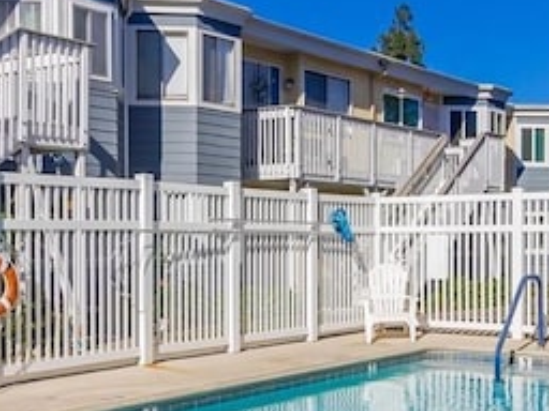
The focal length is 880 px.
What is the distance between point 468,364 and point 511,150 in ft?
64.3

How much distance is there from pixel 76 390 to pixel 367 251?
6.42m

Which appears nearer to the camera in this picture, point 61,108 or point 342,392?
point 342,392

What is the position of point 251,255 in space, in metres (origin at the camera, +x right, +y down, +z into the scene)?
(-0.30, 0.66, 11.43)

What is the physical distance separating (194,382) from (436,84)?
1832 cm

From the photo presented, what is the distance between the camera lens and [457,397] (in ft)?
30.8

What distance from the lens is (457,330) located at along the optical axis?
13.2 meters

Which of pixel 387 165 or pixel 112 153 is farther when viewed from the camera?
pixel 387 165

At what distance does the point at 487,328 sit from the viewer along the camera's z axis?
509 inches

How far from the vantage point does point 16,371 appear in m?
8.63

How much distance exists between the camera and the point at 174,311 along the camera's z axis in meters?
10.4

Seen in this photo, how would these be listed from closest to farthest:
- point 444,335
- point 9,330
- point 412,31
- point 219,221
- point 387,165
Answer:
point 9,330
point 219,221
point 444,335
point 387,165
point 412,31

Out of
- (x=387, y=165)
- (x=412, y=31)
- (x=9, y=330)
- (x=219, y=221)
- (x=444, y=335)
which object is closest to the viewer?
(x=9, y=330)

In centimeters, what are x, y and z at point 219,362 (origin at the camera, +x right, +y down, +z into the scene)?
(-64, 184, 1016)

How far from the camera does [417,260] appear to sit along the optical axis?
1357 centimetres

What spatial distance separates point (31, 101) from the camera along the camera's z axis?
37.8ft

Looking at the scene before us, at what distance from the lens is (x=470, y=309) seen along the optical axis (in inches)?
520

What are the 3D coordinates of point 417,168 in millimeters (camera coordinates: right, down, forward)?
(3429, -890, 21182)

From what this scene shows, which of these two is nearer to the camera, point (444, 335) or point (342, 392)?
point (342, 392)

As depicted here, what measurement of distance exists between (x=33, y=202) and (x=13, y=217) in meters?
0.29

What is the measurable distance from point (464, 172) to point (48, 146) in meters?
11.6

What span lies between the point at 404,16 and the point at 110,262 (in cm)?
4014

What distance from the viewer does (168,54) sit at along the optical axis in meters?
17.1
